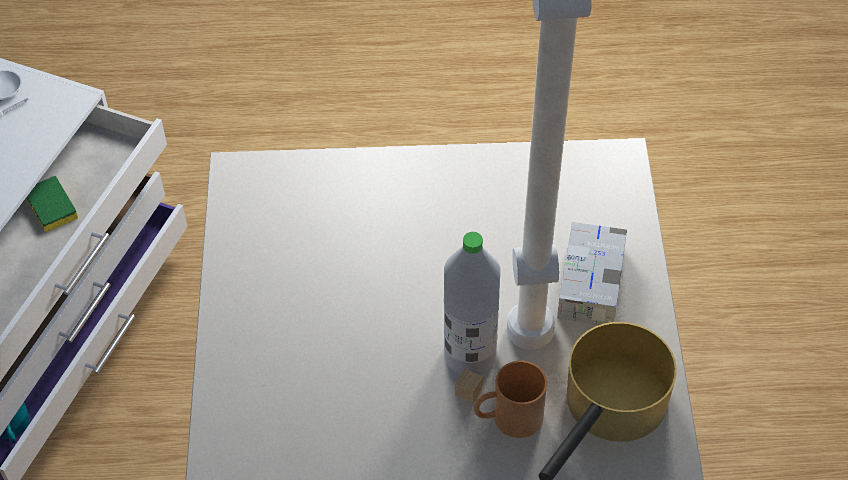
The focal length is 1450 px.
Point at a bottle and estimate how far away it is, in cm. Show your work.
Location: (471, 307)
Edge pixels: (444, 303), (498, 303)
Size in the image = 498 - 444 = 54 px
Real size ≈ 8.4 cm
Distance = focal length · real size / size in the image = 1450 · 8.4 / 54 = 225.6 cm
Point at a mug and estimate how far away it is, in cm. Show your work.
Location: (517, 389)
Edge pixels: (499, 427), (538, 367)
Size in the image = √((538 - 499)² + (427 - 367)²) = 72 px
Real size ≈ 11.6 cm
Distance = focal length · real size / size in the image = 1450 · 11.6 / 72 = 233.6 cm
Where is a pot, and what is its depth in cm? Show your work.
Location: (615, 387)
Edge pixels: (567, 396), (661, 421)
Size in the image = √((661 - 567)² + (421 - 396)²) = 97 px
Real size ≈ 15.3 cm
Distance = focal length · real size / size in the image = 1450 · 15.3 / 97 = 228.7 cm
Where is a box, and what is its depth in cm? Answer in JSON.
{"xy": [592, 273], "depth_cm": 245.3}
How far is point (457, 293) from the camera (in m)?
2.23
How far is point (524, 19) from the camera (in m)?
3.98
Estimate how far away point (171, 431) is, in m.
3.19
